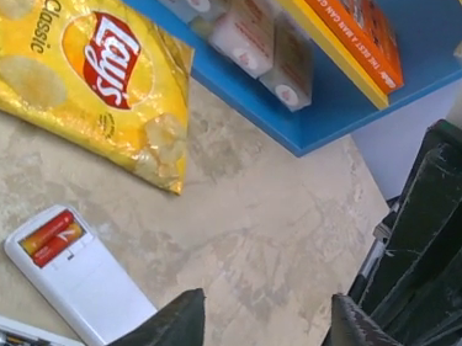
Horizontally, the white remote control at [89, 282] is offset from the gripper to the left.
The gripper's remaining advance to be level with the yellow chip bag at [40, 33] is 26.8 cm.
The along-axis distance from the fingertips to the white remote control at [89, 282] works out to 10.6 cm.
To be in line with the yellow chip bag at [40, 33], the fingertips should slide 18.2 cm left.
